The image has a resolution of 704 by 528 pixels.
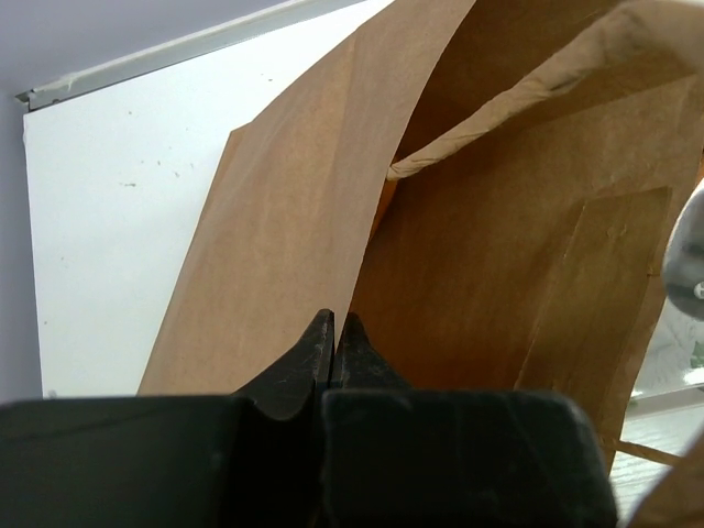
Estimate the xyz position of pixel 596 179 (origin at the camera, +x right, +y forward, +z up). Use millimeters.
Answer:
(123, 217, 46)

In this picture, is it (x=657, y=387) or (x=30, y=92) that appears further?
(x=30, y=92)

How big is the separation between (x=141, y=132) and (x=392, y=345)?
395 mm

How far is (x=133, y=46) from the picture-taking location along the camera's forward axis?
0.510 metres

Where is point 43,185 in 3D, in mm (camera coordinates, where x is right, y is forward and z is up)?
(-356, 486, 97)

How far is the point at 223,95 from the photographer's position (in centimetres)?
46.8

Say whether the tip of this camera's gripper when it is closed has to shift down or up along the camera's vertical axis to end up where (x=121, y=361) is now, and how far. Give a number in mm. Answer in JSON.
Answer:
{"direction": "down", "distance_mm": 75}

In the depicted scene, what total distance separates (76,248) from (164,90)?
20.0 centimetres

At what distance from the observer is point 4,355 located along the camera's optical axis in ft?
1.449

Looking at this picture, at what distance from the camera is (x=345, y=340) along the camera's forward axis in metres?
0.112

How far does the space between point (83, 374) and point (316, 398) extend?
17.91 inches

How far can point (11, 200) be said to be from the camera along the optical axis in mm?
489

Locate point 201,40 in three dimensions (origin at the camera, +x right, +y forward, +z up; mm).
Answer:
(-179, 496, 268)

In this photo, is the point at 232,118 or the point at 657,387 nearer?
the point at 657,387

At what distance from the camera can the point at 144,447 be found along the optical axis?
0.031 meters

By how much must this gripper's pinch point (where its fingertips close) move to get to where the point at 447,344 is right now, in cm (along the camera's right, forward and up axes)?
(6.0, 10.3, -2.7)

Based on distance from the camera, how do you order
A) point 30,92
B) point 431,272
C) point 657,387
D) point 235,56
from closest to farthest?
point 431,272
point 657,387
point 235,56
point 30,92

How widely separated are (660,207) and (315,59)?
14.80 inches

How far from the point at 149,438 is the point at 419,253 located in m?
0.244

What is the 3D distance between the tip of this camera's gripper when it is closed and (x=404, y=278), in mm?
123

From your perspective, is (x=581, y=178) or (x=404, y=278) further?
(x=404, y=278)

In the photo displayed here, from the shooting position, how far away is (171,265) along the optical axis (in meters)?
0.439

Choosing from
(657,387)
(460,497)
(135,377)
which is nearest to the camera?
(460,497)

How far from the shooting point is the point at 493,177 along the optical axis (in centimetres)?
25.0

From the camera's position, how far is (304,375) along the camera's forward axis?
3.49 inches

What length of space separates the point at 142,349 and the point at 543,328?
0.374 m

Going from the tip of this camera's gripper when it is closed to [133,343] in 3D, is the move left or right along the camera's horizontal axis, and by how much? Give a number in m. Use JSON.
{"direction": "left", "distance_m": 0.217}
